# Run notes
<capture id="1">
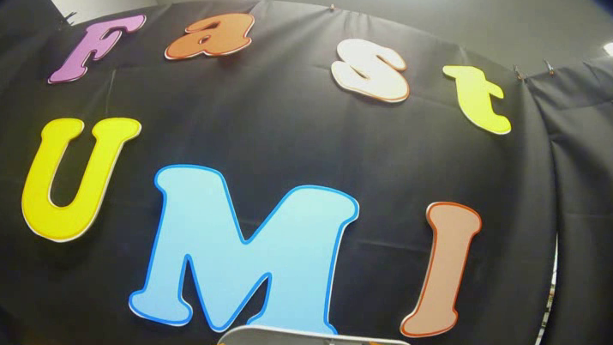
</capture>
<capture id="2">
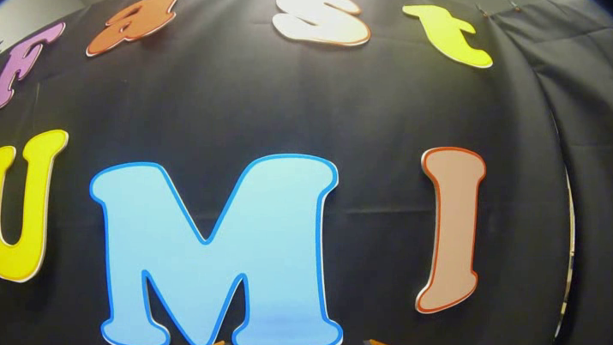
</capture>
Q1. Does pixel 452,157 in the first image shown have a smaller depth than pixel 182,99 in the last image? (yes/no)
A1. no

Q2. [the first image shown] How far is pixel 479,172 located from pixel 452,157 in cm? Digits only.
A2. 8.4

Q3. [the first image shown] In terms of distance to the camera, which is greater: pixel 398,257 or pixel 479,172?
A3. pixel 479,172

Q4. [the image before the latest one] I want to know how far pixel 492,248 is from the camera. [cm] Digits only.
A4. 47.4

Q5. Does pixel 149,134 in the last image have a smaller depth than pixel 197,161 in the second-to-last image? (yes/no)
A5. yes

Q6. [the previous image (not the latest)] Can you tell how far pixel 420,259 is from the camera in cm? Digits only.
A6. 42.6

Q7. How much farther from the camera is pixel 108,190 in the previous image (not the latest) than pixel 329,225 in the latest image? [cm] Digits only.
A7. 6.1

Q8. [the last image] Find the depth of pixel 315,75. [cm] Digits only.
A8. 41.5

